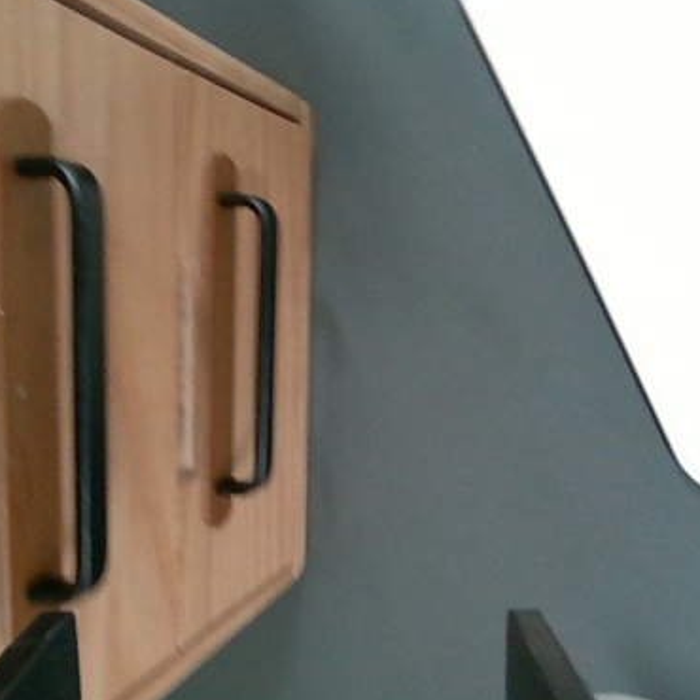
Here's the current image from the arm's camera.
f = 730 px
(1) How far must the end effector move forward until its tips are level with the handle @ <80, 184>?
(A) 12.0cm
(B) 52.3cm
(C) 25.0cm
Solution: (A)
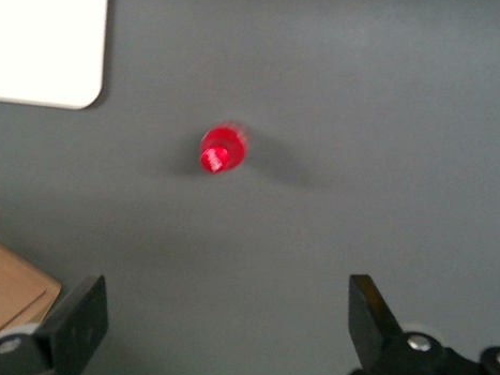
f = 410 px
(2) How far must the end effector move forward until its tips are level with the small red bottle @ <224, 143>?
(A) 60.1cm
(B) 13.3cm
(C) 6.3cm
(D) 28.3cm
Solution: (D)
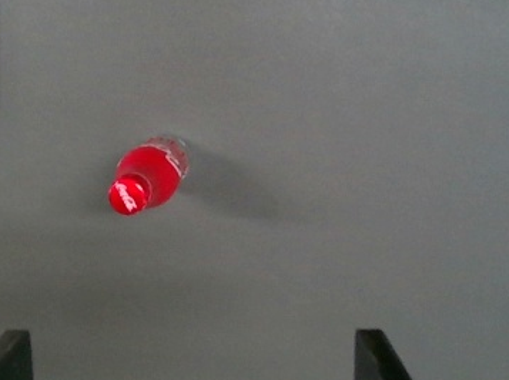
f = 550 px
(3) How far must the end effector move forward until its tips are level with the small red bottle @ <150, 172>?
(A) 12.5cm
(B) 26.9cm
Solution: (B)
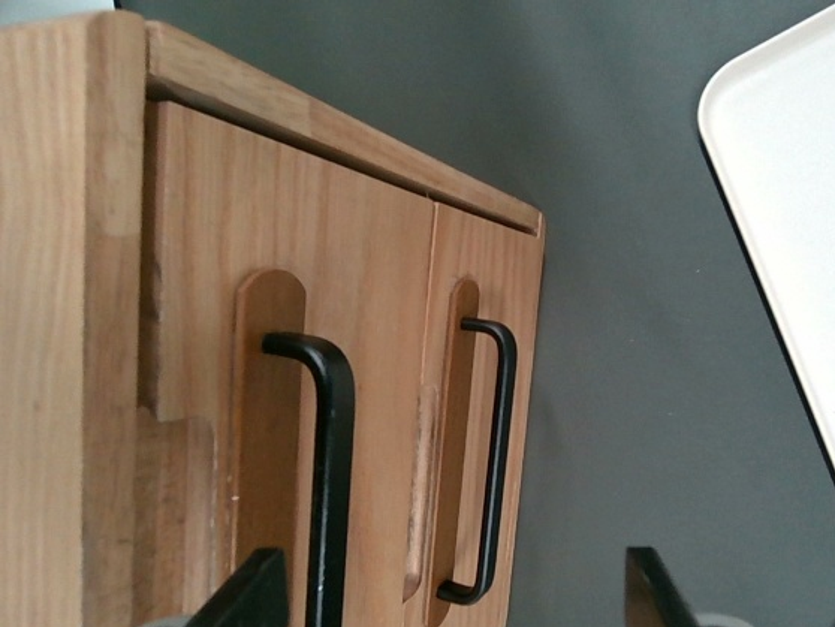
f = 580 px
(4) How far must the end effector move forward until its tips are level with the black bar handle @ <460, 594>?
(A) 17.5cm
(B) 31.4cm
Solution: (A)
